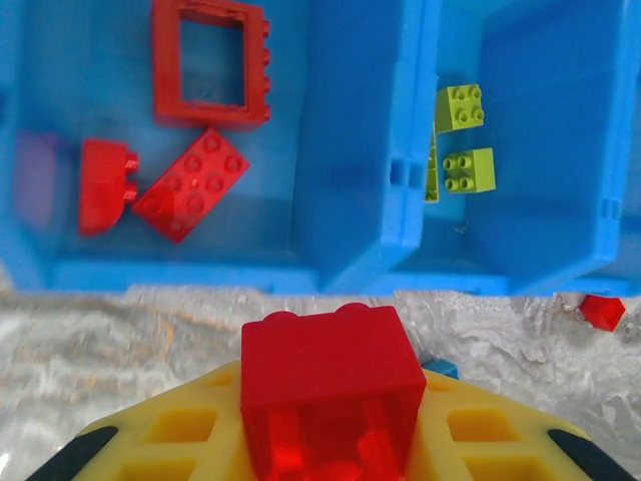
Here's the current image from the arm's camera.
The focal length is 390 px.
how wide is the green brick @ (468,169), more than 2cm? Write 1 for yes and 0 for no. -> 1
